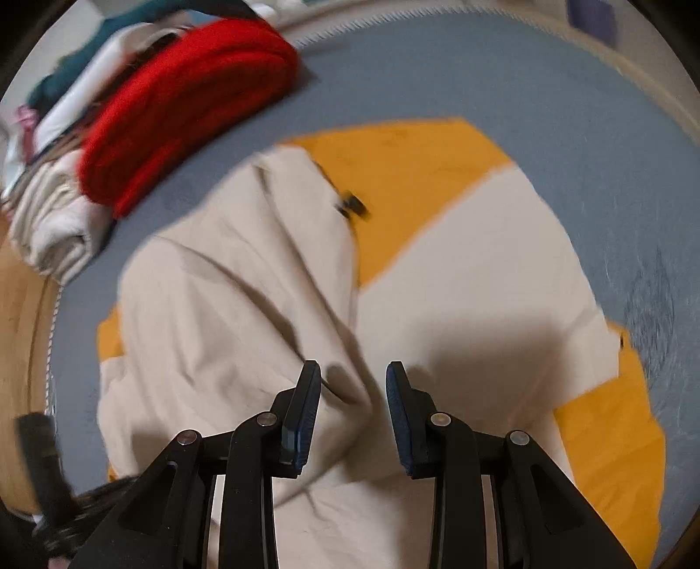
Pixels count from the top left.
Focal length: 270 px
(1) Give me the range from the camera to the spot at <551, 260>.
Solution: 5.6 in.
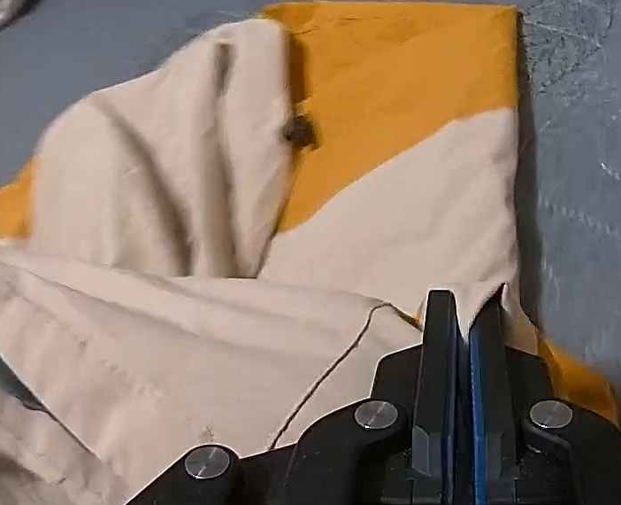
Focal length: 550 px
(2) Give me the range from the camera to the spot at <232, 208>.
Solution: 14.2 in.
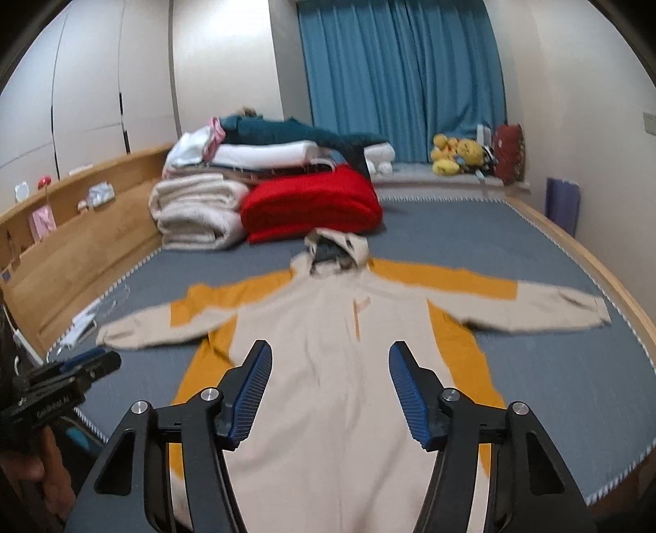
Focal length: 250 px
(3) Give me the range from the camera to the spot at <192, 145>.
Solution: 37.9 in.
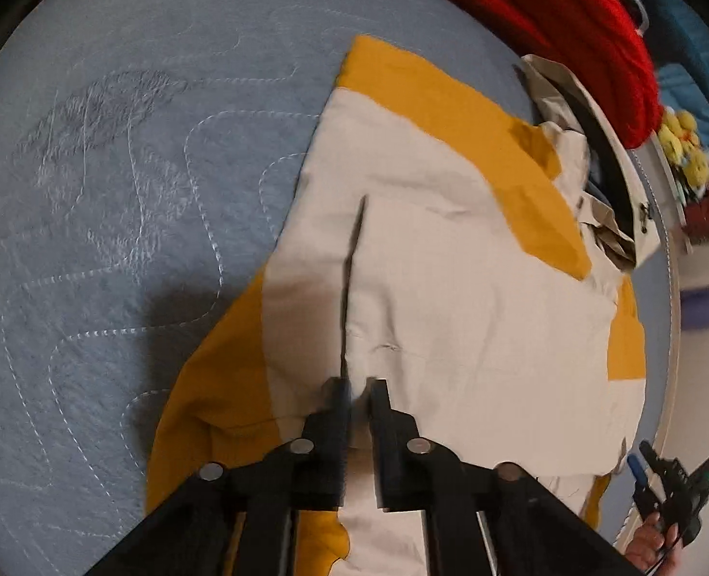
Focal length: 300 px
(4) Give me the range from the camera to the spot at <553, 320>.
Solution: 7.3 in.
